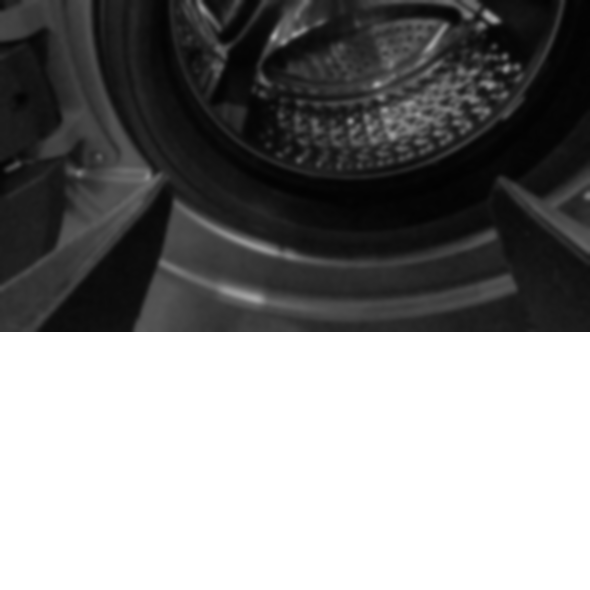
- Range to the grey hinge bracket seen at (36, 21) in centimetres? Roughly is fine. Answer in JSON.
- {"answer_cm": 22}
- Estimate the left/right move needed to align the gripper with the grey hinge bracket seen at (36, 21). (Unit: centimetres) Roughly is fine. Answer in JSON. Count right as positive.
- {"right_cm": -16}
